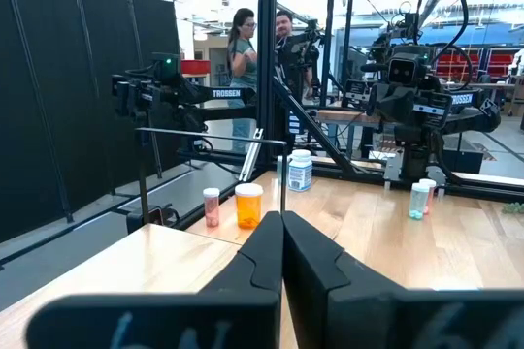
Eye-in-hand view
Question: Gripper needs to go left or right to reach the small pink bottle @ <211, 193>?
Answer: Left.

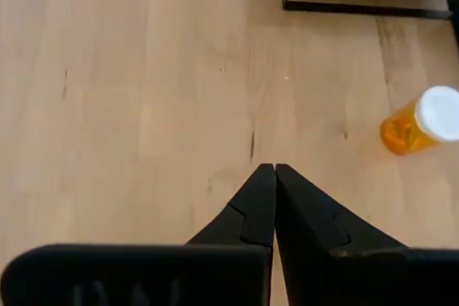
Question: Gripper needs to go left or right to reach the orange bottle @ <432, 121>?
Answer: Right.

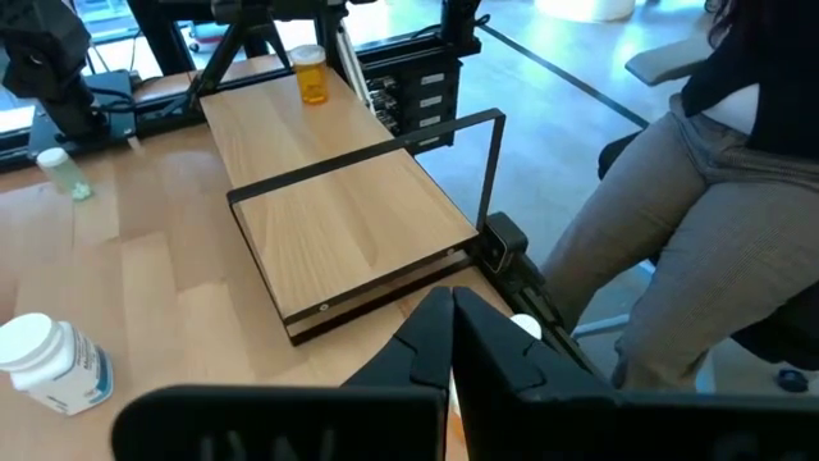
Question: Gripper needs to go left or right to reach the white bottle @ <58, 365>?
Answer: Left.

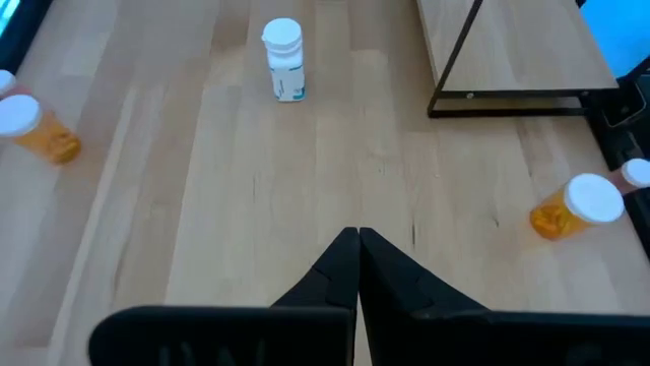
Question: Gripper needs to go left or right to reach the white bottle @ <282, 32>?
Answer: Left.

